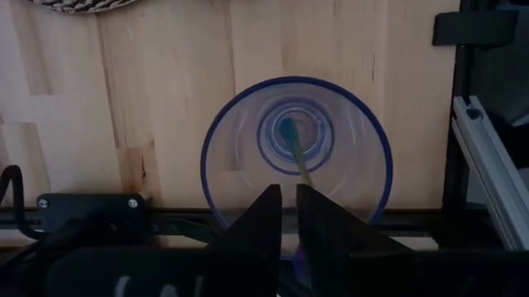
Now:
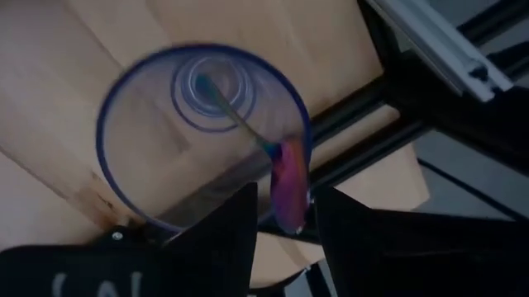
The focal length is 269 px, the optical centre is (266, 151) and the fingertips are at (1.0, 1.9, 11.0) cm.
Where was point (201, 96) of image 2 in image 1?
[280, 135]
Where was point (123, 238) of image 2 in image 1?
[136, 208]
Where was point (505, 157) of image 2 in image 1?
out of view
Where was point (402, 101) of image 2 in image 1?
[448, 242]
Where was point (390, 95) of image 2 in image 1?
[439, 232]
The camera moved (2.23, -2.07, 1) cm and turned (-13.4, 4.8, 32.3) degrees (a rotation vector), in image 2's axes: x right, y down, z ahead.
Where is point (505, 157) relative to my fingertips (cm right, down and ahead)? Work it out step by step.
Match in image 1: out of view, so can't triangulate
Estimated depth: about 14.8 cm
Right of the camera: about 13.3 cm
Down from the camera: about 0.4 cm
From the fingertips = (right, down, depth) - fingertips = (13.3, 0.4, 14.8) - (1.0, 1.9, 11.0) = (12.3, -1.5, 3.8) cm
Is that point where the fingertips would close? no
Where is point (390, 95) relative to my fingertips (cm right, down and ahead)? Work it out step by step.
Match in image 1: (439, 232)
Lens distortion: small
With the camera's turn undone = (439, 232) rotated by (13.4, -4.8, -32.3) degrees = (408, 75)
Parallax in y = 75 - 95 = -20 px
Pixels from centre = 75 - 151 = -76 px
Depth = (focal length * move down - pixels from centre * move ahead) / parallax = (269 * (-2.07) - (-76) * 1) / (-20) = (-556.83 - (-76)) / (-20) = -480.83 / (-20) = 24.0 cm
Right of the camera = (x - centre x) * depth / focal length = (390 - 266) * 24.0 / 269 = 11.1 cm
Down from the camera = (y - centre y) * depth / focal length = (95 - 151) * 24.0 / 269 = -5.0 cm
From the fingertips = (right, down, depth) - fingertips = (11.1, -5.0, 24.0) - (1.0, 1.9, 11.0) = (10.1, -6.9, 13.0) cm
Is that point where the fingertips would close? no
